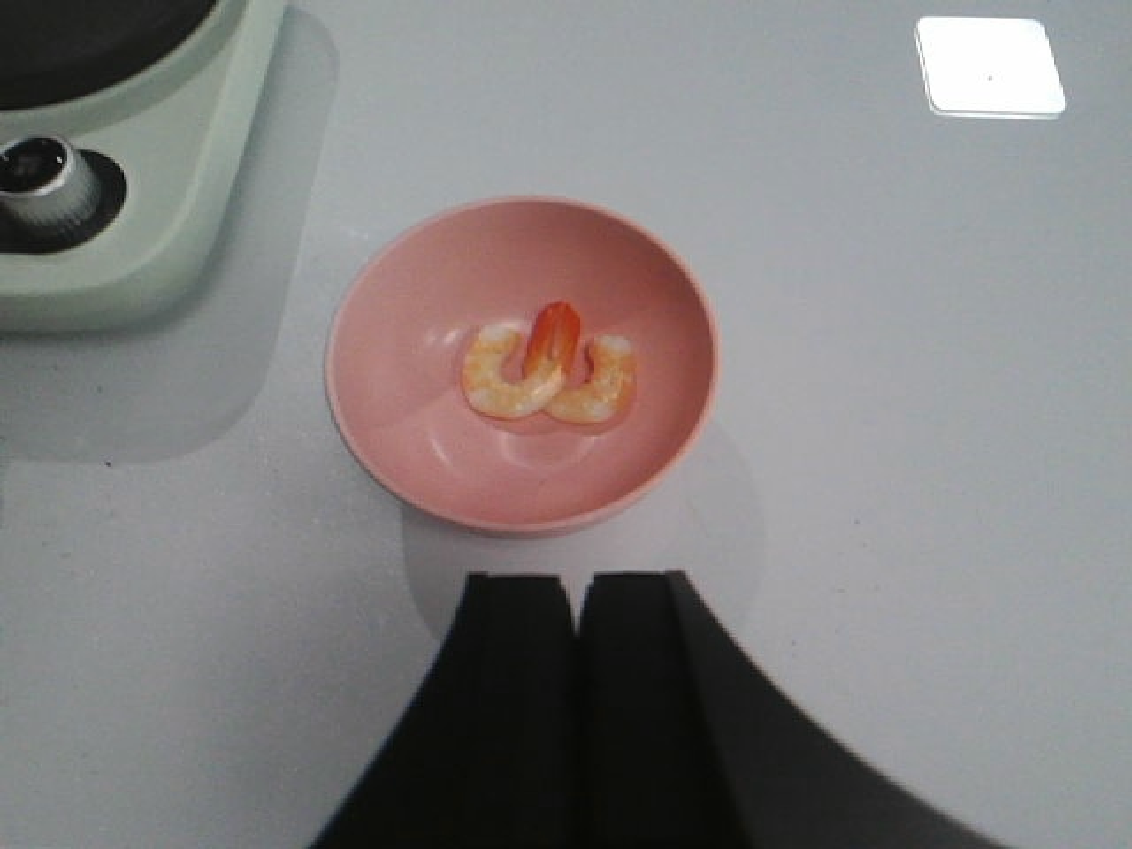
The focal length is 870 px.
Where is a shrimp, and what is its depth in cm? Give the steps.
Pixel: (591, 402)
Edges: (576, 421), (629, 342)
Apparent size = √((629 - 576)² + (421 - 342)²) = 95 px
Physical size ≈ 3.9 cm
Depth = focal length · physical size / apparent size = 870 · 3.9 / 95 = 35.7 cm
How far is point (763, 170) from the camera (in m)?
0.418
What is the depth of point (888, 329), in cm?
37.3
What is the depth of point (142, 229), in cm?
32.5
